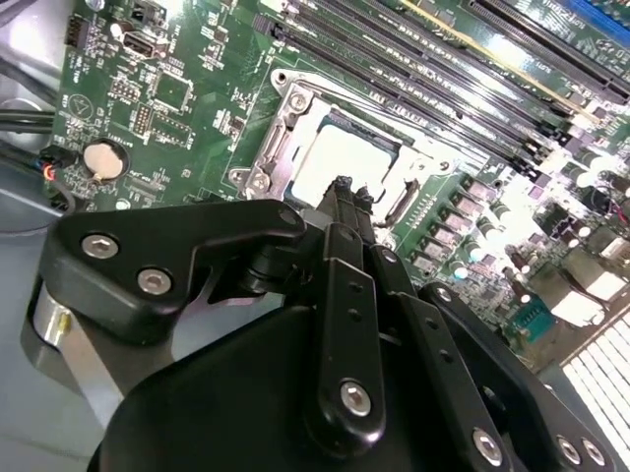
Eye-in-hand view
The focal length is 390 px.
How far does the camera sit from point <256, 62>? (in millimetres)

183 millimetres

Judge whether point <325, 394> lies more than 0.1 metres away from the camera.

no

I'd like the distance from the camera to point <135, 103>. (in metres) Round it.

0.19 metres

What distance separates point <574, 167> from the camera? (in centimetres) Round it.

20 centimetres

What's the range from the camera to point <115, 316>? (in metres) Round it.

0.07 metres

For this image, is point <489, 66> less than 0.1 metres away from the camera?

no

